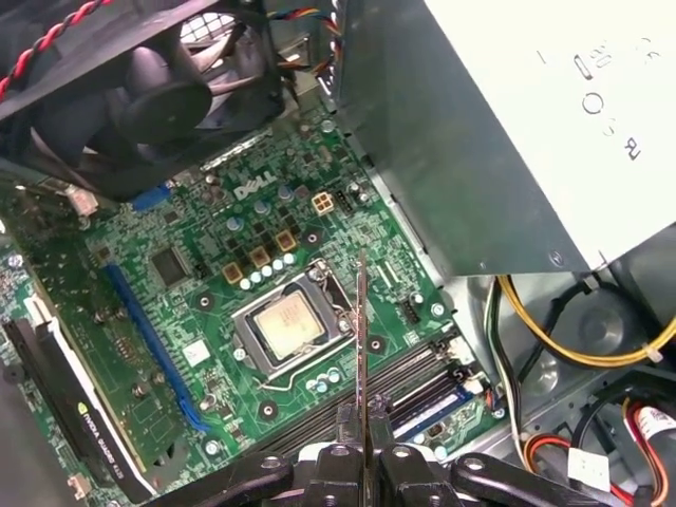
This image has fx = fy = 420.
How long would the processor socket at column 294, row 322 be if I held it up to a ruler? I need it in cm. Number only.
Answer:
6.7
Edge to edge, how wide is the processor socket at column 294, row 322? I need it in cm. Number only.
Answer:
4.6
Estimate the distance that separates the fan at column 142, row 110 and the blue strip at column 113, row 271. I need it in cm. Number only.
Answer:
12.8
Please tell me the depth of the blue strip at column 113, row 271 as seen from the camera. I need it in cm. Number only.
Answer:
24.2
